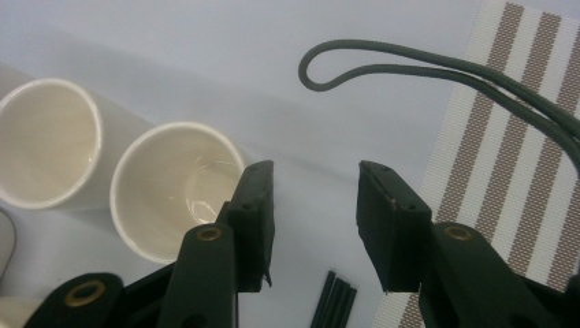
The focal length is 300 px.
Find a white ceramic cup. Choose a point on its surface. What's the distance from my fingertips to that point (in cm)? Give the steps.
Where the fingertips would meet: pixel (313, 182), depth ≈ 11.2 cm
White ceramic cup: pixel (171, 197), depth ≈ 18.8 cm
Ahead = object depth − fingertip depth = 18.8 − 11.2 = 7.6 cm
Right of the fingertips ≈ -8.4 cm
Down from the fingertips ≈ 1.4 cm
Distance = √(ahead² + right² + down²) = √(7.6² + (-8.4)² + 1.4²) = 11.4 cm
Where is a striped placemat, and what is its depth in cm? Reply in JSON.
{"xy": [502, 187], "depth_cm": 17.8}
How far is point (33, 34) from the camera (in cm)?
22.7
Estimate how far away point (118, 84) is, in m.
0.214
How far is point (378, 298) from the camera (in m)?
0.177
